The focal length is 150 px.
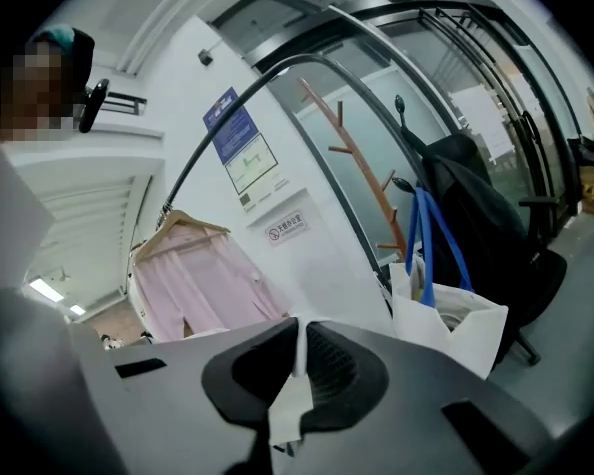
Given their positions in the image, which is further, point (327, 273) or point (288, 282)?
point (288, 282)

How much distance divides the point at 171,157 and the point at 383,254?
1.90 metres

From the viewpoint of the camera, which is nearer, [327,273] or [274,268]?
[327,273]

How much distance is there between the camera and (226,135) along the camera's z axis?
2.521 ft

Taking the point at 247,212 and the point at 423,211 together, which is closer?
the point at 423,211

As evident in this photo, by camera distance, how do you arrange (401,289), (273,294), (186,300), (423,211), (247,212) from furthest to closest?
1. (247,212)
2. (273,294)
3. (186,300)
4. (401,289)
5. (423,211)

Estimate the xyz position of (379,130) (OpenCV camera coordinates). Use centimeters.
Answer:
(53.6, -70.9, 80.2)

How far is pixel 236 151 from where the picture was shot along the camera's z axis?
771 millimetres

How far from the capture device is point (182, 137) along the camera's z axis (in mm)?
918

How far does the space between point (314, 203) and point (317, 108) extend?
2.600 ft

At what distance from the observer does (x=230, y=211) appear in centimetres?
88.2

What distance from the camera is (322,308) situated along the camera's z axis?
0.85 metres

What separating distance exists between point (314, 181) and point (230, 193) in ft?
1.66

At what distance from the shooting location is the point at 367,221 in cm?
96.9

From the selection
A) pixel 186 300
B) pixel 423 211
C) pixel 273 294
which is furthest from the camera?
pixel 273 294

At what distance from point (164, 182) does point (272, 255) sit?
4.238 feet

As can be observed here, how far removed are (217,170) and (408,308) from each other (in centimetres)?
109.9

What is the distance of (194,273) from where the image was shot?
481 millimetres

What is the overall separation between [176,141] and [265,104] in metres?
0.90

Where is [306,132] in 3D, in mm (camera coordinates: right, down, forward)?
(62, -723, 922)

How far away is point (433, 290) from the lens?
197 mm

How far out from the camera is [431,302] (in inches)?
7.70

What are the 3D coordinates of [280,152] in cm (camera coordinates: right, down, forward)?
(-8.3, -42.3, 69.6)
